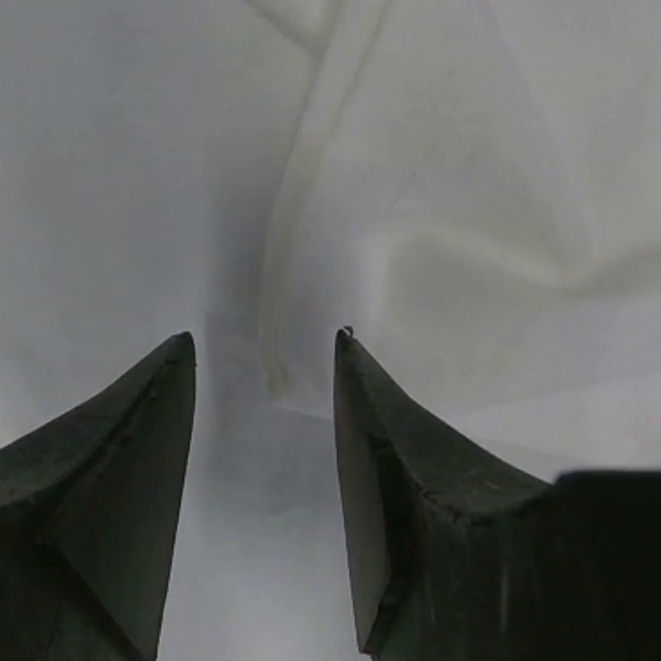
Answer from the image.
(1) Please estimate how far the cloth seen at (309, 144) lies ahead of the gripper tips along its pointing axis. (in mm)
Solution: I'd say 38 millimetres.
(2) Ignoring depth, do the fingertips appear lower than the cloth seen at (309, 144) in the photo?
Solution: Yes.
